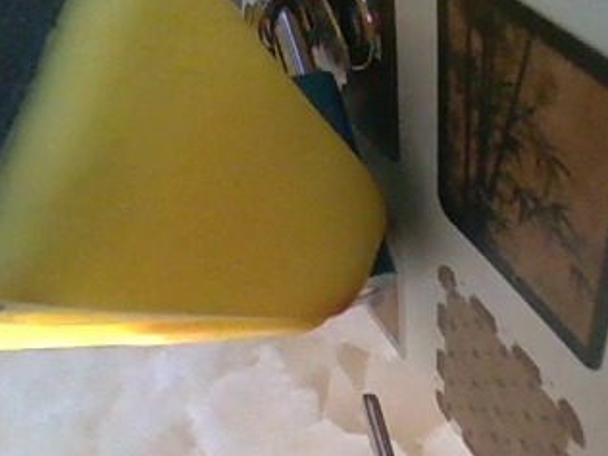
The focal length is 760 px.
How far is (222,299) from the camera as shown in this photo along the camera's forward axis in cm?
7.0

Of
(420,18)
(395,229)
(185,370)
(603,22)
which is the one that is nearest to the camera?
(603,22)

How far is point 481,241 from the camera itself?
0.076m

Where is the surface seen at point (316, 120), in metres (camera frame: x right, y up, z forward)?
(0.001, 0.010, 0.077)

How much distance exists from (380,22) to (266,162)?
0.024 m

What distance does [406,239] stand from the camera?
99 millimetres

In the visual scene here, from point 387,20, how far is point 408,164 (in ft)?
0.054

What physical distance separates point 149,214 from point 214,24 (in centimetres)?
1.7

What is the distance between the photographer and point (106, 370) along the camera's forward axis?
217mm

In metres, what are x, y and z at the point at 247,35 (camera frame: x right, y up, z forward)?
(-0.005, 0.017, 0.070)

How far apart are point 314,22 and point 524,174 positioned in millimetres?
43

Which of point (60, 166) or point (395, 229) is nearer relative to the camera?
point (60, 166)

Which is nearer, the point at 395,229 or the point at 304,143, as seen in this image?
the point at 304,143

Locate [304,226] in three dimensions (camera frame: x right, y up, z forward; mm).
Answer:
(0, 0, 76)

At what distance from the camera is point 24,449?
0.689 ft

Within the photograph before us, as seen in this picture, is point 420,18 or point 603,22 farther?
point 420,18

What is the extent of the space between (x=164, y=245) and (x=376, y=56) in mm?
37

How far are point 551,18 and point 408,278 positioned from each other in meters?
0.053

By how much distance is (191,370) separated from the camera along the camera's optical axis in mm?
206

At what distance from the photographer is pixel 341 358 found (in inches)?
7.47

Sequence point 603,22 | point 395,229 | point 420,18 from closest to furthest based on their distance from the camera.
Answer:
point 603,22 → point 420,18 → point 395,229

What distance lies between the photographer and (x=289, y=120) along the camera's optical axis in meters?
0.074

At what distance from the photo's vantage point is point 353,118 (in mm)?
103
